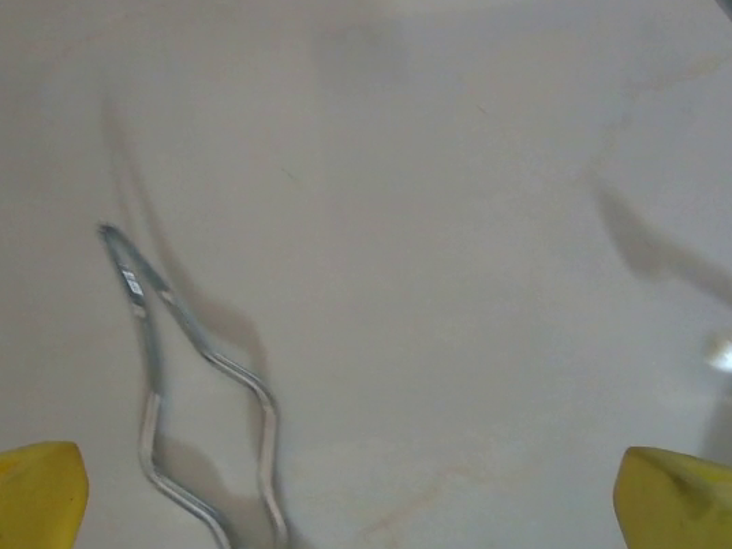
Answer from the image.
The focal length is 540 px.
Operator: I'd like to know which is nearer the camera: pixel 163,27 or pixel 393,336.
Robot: pixel 393,336
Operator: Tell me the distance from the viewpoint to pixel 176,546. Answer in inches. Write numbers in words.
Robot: six inches
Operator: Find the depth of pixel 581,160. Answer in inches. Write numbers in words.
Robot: nine inches
